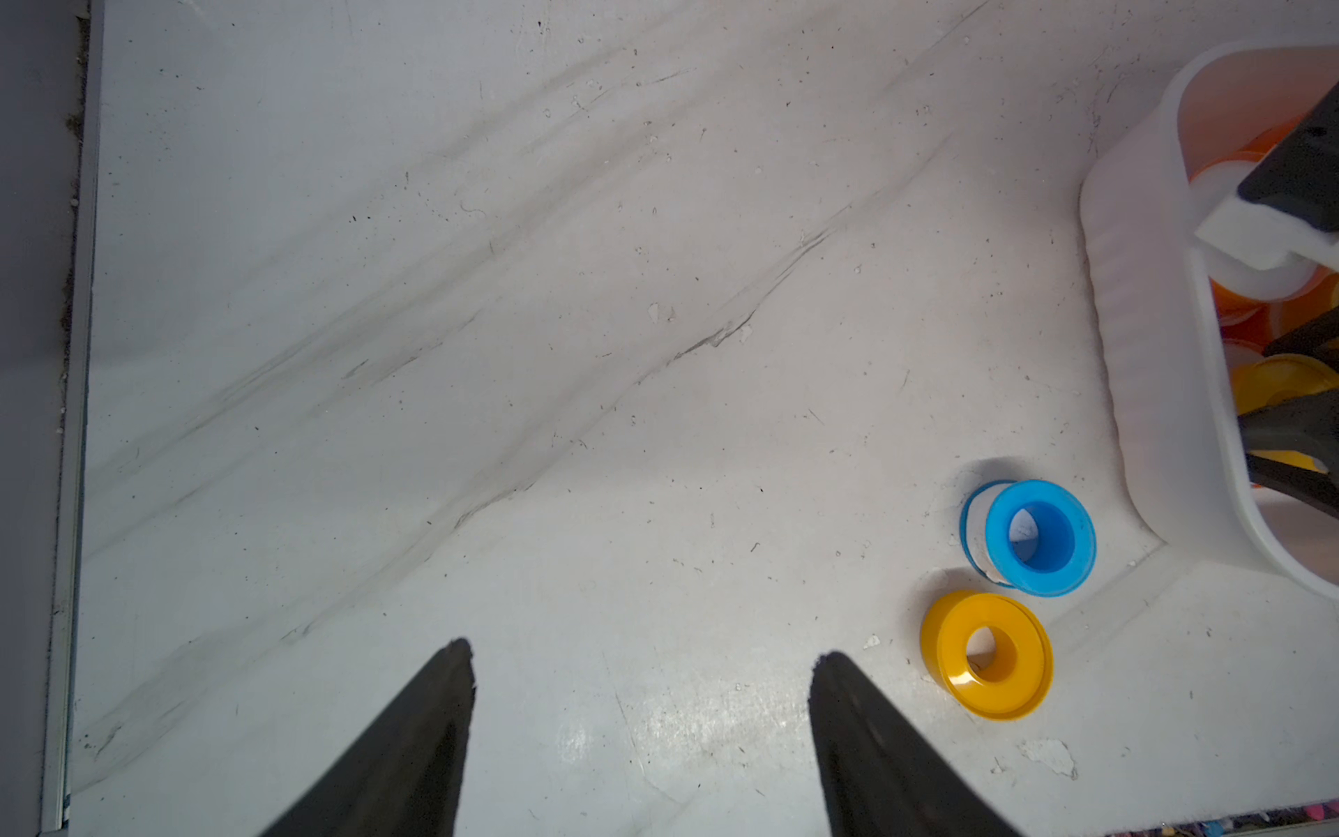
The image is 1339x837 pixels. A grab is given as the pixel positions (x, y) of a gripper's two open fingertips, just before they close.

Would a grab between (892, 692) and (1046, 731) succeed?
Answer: No

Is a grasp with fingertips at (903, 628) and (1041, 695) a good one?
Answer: Yes

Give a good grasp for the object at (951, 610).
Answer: [[907, 682], [1045, 614]]

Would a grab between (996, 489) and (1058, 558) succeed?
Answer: No

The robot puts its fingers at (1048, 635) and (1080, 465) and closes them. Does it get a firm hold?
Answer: No

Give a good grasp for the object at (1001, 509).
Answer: [[1016, 612], [1018, 462]]

